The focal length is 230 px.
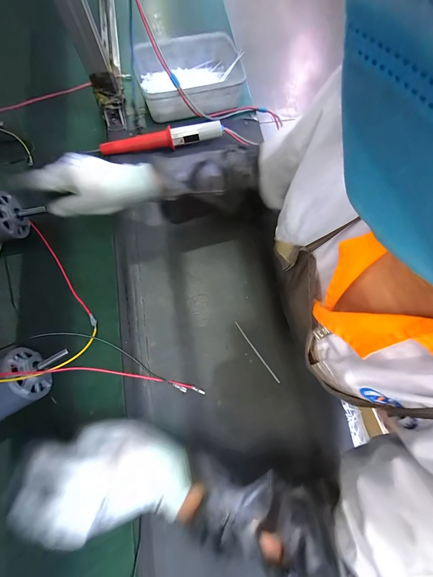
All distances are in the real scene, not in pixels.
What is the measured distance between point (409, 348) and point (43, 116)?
2.378ft

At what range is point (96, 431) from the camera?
270mm

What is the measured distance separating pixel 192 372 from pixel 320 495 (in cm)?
22.1

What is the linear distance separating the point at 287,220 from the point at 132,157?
40.2 centimetres

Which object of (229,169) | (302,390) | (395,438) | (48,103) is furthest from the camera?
(48,103)

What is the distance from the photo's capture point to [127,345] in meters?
0.392

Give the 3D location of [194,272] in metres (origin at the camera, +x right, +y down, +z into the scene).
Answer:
(-0.040, -0.030, 0.429)

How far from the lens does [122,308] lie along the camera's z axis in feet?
1.341

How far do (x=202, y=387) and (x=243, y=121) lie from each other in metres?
0.571

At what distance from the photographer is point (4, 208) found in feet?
1.296

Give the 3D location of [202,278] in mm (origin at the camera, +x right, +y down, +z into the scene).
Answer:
(-26, -19, 425)

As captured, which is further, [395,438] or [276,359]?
[276,359]

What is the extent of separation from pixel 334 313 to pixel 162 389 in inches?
11.31

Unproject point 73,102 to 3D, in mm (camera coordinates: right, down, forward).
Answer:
(-319, -416, 515)

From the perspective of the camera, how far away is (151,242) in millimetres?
441

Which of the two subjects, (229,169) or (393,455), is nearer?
(393,455)

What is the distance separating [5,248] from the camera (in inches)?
17.38

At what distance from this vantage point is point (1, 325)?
40.7 cm

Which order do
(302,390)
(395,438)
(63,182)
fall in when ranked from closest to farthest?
(395,438)
(63,182)
(302,390)

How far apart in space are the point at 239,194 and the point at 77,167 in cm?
21.9

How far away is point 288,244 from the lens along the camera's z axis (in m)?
0.276

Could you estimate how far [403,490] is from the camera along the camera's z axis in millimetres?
189

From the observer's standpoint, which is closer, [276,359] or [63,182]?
[63,182]
